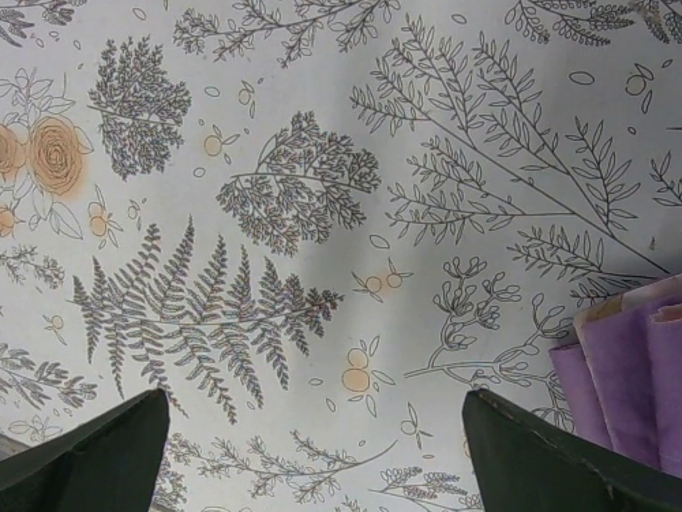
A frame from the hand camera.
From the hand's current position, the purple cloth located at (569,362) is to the right.
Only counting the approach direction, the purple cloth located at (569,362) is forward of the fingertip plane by 31 millimeters.
